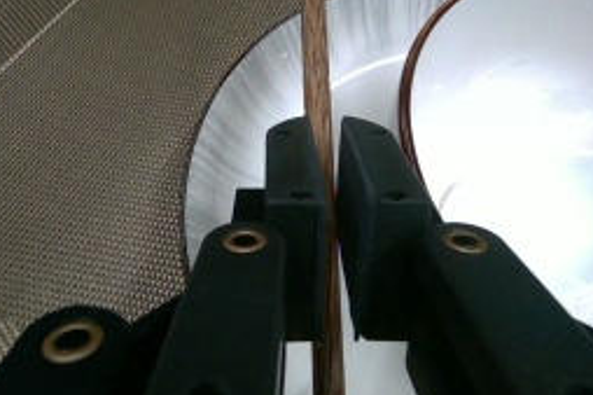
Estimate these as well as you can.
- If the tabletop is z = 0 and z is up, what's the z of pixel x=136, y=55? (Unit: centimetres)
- 0.0 cm
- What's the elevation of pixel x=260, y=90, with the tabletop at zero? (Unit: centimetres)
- 2.4 cm
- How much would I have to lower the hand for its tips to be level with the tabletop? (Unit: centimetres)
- 6.6 cm
